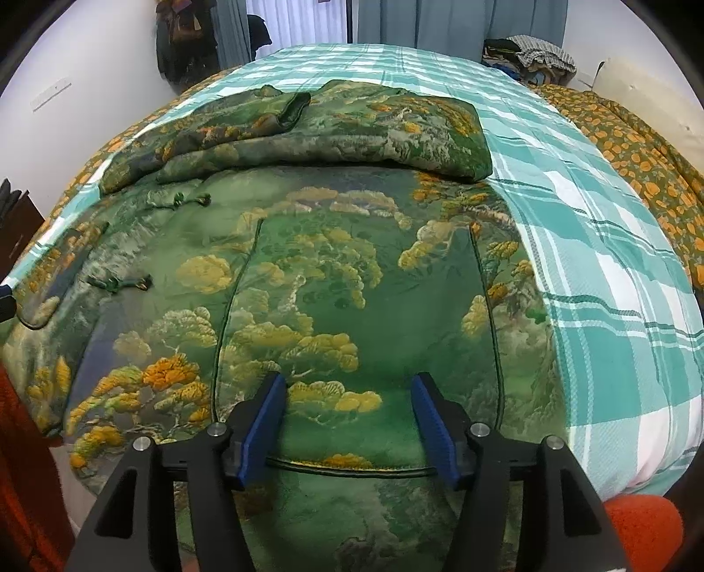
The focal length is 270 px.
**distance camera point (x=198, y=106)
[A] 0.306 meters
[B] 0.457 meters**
B

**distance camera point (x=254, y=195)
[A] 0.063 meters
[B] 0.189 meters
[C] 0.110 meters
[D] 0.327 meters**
B

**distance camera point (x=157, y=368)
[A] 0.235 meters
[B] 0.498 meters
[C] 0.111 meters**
C

